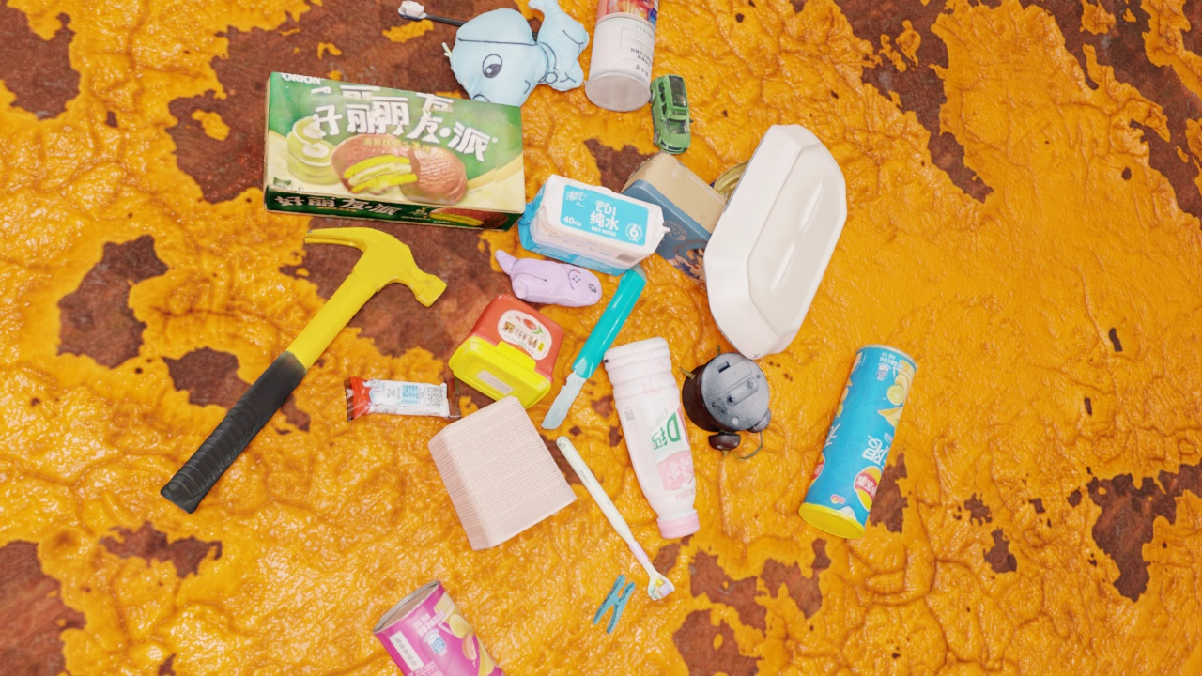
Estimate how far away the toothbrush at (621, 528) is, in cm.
85.3
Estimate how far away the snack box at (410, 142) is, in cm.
82.1
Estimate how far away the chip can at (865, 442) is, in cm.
95.6
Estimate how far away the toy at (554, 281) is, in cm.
86.2
